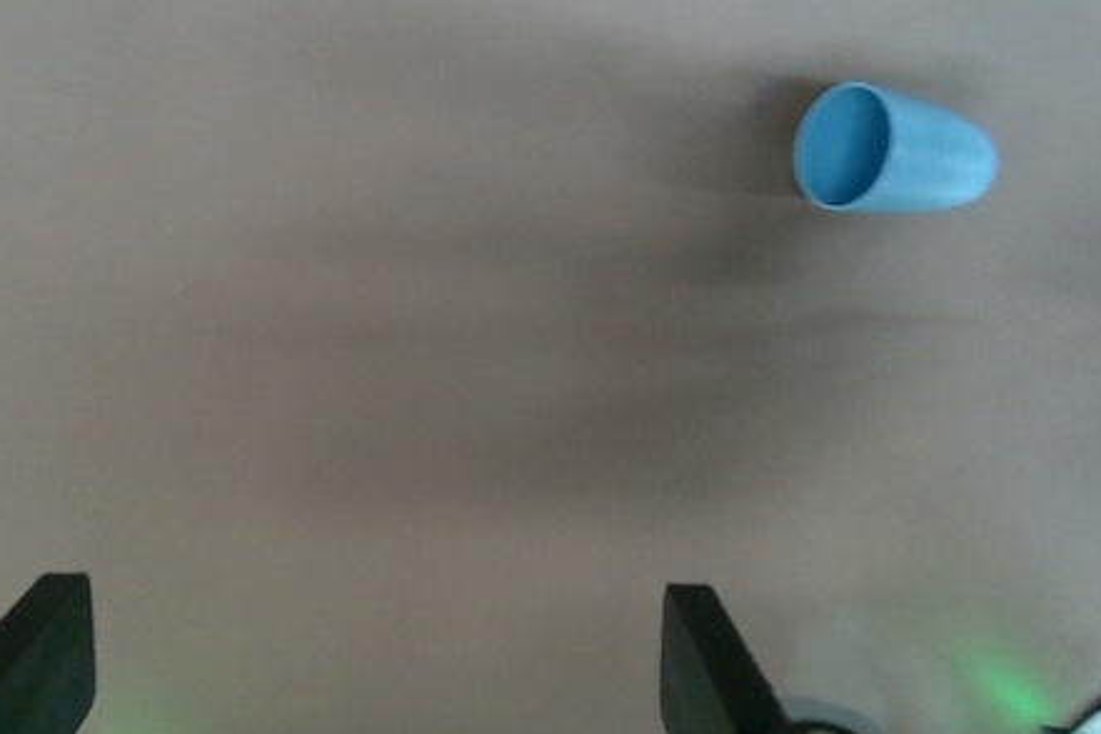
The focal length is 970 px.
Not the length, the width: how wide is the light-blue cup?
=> 7.0 cm
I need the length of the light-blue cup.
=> 12.5 cm
